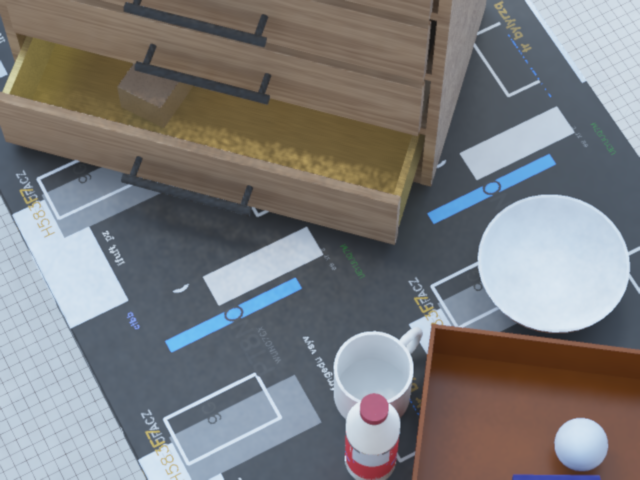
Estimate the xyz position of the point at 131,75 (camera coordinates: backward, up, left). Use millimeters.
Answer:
(-2095, 193, 221)

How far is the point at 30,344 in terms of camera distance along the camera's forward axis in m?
2.715

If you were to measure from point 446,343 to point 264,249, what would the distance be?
0.806 ft

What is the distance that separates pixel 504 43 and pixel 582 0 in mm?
834

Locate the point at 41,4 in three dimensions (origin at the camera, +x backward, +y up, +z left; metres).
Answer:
(-1.966, 0.259, 0.306)

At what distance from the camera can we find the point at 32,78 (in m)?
2.118

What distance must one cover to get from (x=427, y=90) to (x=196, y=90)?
1.035 feet

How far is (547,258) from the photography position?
2058 millimetres

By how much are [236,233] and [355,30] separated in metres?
0.352

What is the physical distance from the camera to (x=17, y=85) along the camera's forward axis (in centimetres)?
207.0

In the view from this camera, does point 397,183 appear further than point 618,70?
No

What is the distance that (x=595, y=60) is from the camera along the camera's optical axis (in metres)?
2.929

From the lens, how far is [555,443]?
1929 mm

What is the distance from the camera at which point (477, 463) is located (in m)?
1.953

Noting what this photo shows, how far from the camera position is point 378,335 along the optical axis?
194.2cm

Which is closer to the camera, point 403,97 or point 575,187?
point 403,97

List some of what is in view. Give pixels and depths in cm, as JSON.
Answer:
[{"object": "ball", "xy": [581, 444], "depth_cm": 190.4}, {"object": "bottle", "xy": [372, 438], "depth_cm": 183.2}]

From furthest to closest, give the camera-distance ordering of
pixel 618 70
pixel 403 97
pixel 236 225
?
pixel 618 70 → pixel 236 225 → pixel 403 97
